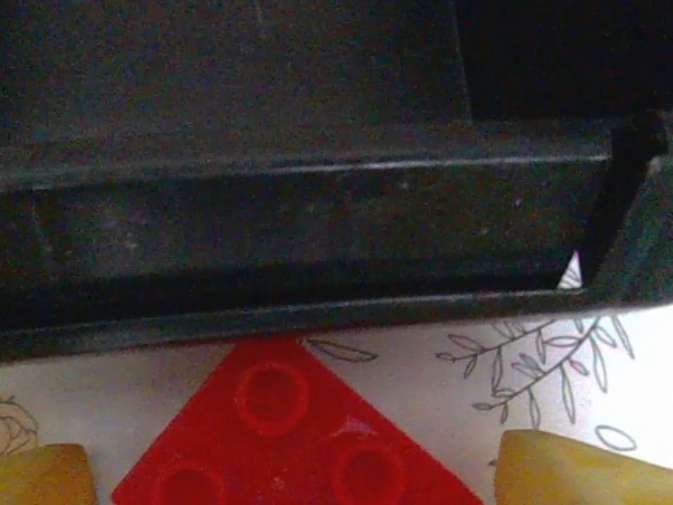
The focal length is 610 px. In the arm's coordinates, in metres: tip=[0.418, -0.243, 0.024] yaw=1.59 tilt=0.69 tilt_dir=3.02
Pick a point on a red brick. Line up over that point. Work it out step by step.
Red brick: at (298, 479)
Where the gripper would land: (291, 466)
Error right in the image ≈ -0.001 m
Error up in the image ≈ 0.001 m
Image right, in the arm's axes = (cos(yaw), sin(yaw)) = (cos(1.59), sin(1.59)) = (-0.019, 1.000)
Image up, in the arm's axes = (-sin(yaw), cos(yaw)) = (-1.000, -0.019)
Move = error right × image right + error up × image up = -0.001 × (-0.019, 1.000) + 0.001 × (-1.000, -0.019) = (-0.001, -0.001) m
Goal = tip + move = (0.418, -0.243) + (-0.001, -0.001) = (0.417, -0.244) m
Distance to move = √((-0.001)² + (-0.001)²) = 0.001 m
Already lined up (within 0.02 m)? 0.001 < 0.02, so yes
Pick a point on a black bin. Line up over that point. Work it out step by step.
Black bin: at (214, 222)
Where the gripper would land: (291, 466)
Error right in the image ≈ -0.011 m
Error up in the image ≈ 0.028 m
Image right, in the arm's axes = (cos(yaw), sin(yaw)) = (cos(1.59), sin(1.59)) = (-0.019, 1.000)
Image up, in the arm's axes = (-sin(yaw), cos(yaw)) = (-1.000, -0.019)
Move = error right × image right + error up × image up = -0.011 × (-0.019, 1.000) + 0.028 × (-1.000, -0.019) = (-0.028, -0.012) m
Goal = tip + move = (0.418, -0.243) + (-0.028, -0.012) = (0.390, -0.255) m
Distance to move = √((-0.028)² + (-0.012)²) = 0.030 m
Already lined up (within 0.02 m)? 0.030 ≥ 0.02, so no
